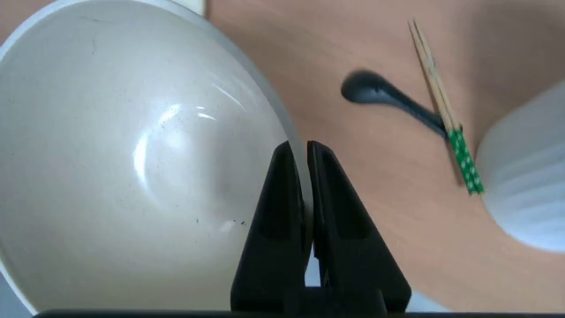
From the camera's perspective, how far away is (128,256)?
15.6 centimetres

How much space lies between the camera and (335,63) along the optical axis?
358 millimetres

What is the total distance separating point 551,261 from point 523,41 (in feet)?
0.82

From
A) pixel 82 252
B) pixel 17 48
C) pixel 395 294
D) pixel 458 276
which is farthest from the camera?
pixel 458 276

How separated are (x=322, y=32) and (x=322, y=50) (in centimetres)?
2.9

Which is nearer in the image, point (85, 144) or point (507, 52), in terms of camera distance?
point (85, 144)

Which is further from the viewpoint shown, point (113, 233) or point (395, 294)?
point (113, 233)

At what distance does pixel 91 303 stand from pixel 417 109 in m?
0.32

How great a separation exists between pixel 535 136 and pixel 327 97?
19.6 centimetres

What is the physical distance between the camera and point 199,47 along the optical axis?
12.7cm

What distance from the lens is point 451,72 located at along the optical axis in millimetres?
340

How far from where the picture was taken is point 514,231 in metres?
0.27

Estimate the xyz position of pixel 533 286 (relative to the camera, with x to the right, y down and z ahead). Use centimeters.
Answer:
(23.9, 12.1, 27.2)

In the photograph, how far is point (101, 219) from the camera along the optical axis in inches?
6.16

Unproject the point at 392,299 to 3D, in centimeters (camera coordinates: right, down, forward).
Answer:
(2.5, 3.1, 6.4)

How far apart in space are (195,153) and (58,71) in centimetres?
7.1

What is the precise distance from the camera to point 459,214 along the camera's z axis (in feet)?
0.96

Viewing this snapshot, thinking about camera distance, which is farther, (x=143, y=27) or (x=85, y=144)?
(x=85, y=144)

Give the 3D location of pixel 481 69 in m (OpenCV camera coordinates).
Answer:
(0.236, -0.105, 0.339)

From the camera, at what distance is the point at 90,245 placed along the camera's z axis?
0.15m

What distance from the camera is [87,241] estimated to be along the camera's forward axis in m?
0.15

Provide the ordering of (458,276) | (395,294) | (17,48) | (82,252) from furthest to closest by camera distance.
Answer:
(458,276) → (82,252) → (17,48) → (395,294)

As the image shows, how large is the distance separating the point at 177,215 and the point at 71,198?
0.05m
